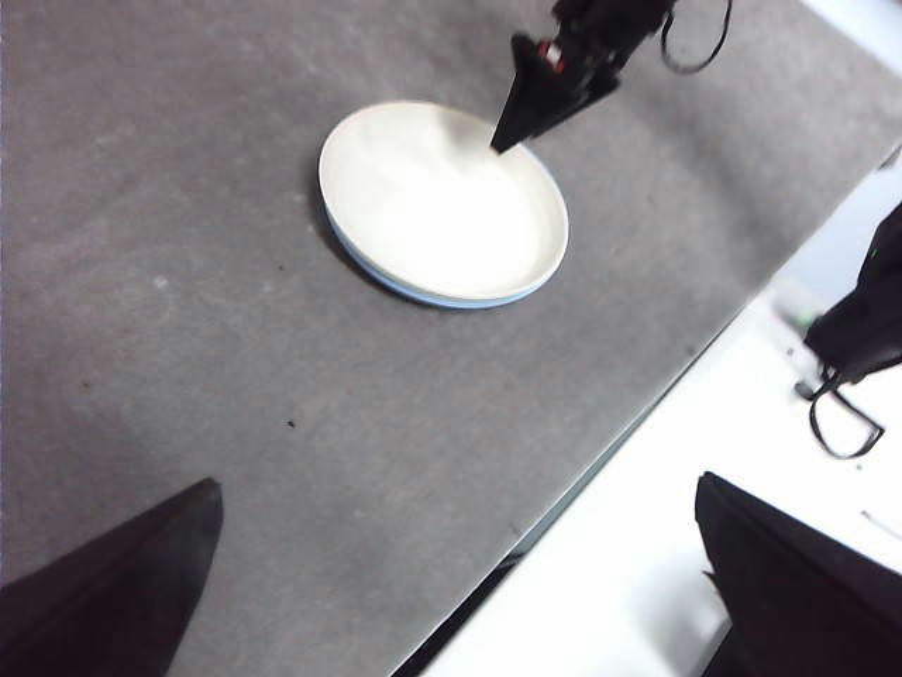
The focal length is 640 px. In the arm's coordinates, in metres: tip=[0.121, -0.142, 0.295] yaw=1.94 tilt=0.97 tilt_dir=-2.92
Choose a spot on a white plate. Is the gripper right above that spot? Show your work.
White plate: at (453, 222)
Going straight down, the gripper lands at: (360, 675)
Gap right in the picture ≈ 0.044 m
Gap up in the picture ≈ 0.324 m
Picture right, in the arm's axes = (cos(yaw), sin(yaw)) = (cos(1.94), sin(1.94)) = (-0.361, 0.933)
Picture up, in the arm's axes = (-sin(yaw), cos(yaw)) = (-0.933, -0.361)
Move = gap right × picture right + gap up × picture up = 0.044 × (-0.361, 0.933) + 0.324 × (-0.933, -0.361) = (-0.318, -0.076) m
New position = tip + move = (0.121, -0.142) + (-0.318, -0.076) = (-0.197, -0.218) m
Distance to move = √((-0.318)² + (-0.076)²) = 0.327 m
Lined up (within 0.02 m)? 0.327 ≥ 0.02, so no
